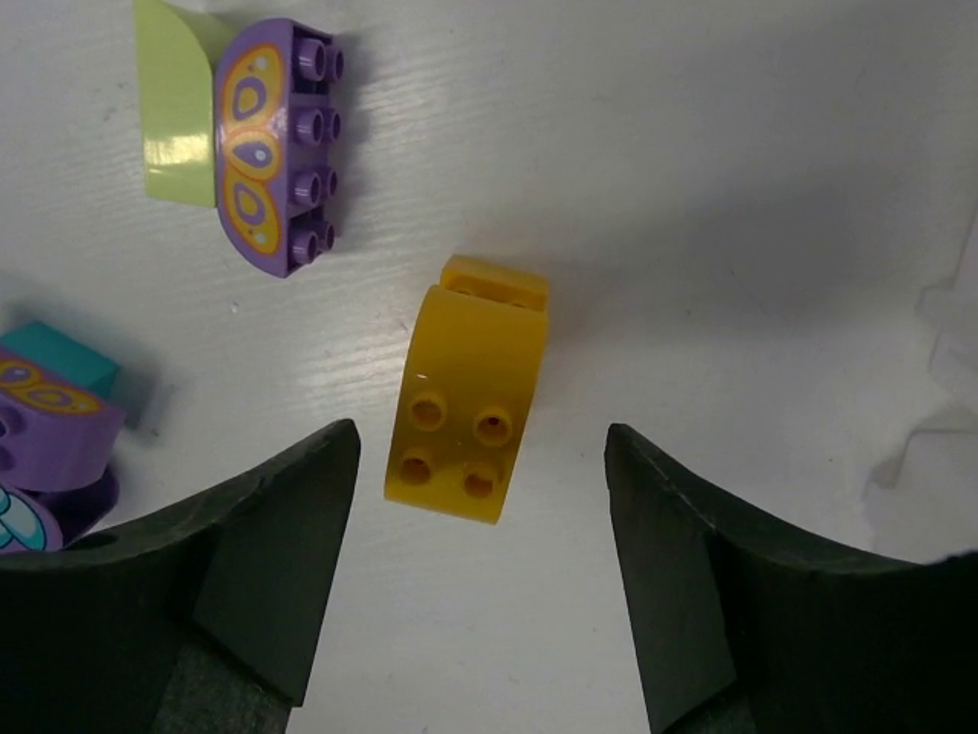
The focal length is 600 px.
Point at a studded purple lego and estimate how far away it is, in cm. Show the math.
Position in the image: (277, 118)
Edges: (217, 144), (327, 149)
Size in the image = √((327 - 217)² + (149 - 144)²) = 110 px
Physical size ≈ 2.7 cm
Distance = focal length · physical size / size in the image = 600 · 2.7 / 110 = 14.7 cm
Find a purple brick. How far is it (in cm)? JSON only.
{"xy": [58, 428], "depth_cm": 17.7}
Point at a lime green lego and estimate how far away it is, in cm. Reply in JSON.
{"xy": [181, 45], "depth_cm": 13.6}
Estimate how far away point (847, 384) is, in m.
0.189
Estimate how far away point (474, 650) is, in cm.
24.5
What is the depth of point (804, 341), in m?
0.185
